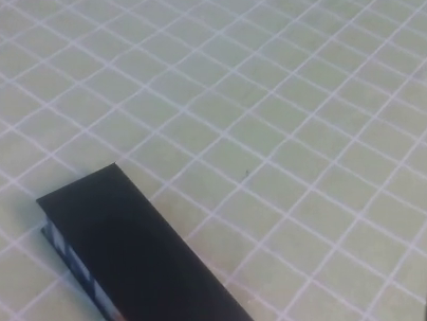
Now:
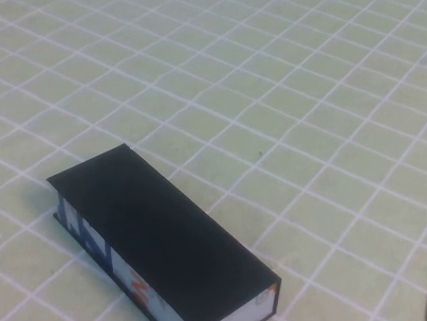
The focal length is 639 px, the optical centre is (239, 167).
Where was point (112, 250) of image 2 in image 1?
[95, 281]
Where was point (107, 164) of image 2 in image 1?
[95, 189]
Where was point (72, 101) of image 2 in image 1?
[65, 99]
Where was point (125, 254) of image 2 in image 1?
[106, 289]
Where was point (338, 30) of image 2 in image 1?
[337, 32]
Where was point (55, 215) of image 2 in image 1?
[43, 231]
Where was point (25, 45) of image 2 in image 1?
[21, 29]
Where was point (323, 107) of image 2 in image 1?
[314, 122]
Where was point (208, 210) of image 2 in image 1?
[191, 233]
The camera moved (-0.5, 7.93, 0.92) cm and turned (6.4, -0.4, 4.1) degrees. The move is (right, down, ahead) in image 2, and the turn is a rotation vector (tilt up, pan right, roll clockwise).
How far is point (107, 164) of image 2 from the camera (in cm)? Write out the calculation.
Same point in image 1: (95, 189)
Lens distortion: small
Without the rotation = (95, 189) rotated by (-6.4, 0.4, -4.1) degrees = (103, 271)
Shift in y = 271 - 164 = 107 px
Pixels from centre = 271 - 167 = 104 px
Depth = (focal length × move down - pixels from centre × move ahead) / shift = (639 × 7.93 - 104 × 0.92) / 107 = (5067.27 - 95.68) / 107 = 4971.59 / 107 = 46.5 cm
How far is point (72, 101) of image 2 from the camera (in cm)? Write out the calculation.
Same point in image 1: (65, 99)
Lens distortion: small
Without the rotation = (65, 99) rotated by (-6.4, 0.4, -4.1) degrees = (69, 183)
Shift in y = 183 - 101 = 82 px
Pixels from centre = 183 - 167 = 16 px
Depth = (focal length × move down - pixels from centre × move ahead) / shift = (639 × 7.93 - 16 × 0.92) / 82 = (5067.27 - 14.72) / 82 = 5052.55 / 82 = 61.6 cm
